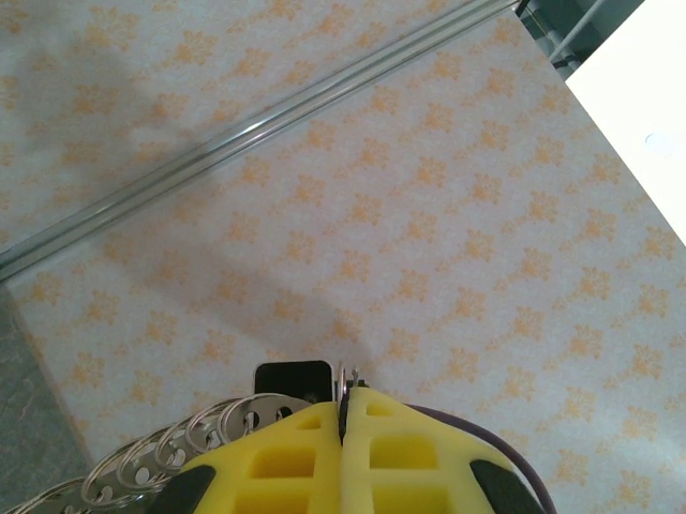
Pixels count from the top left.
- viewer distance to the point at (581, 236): 67.3 centimeters
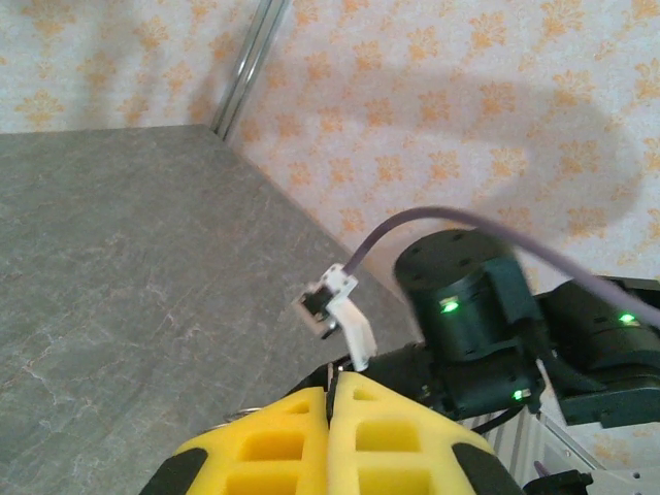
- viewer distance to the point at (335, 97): 71.9 centimeters
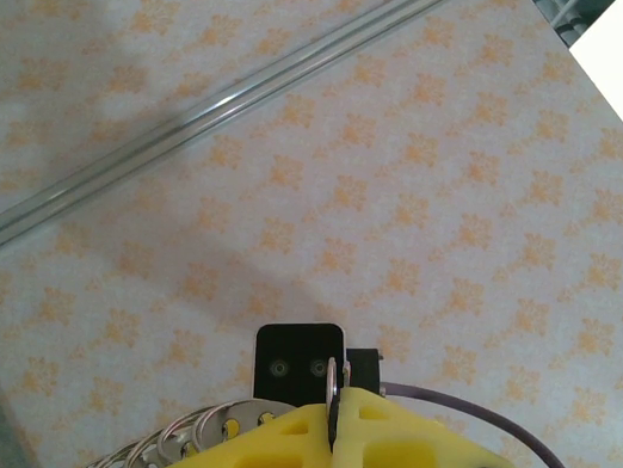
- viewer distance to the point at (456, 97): 69.4 centimeters
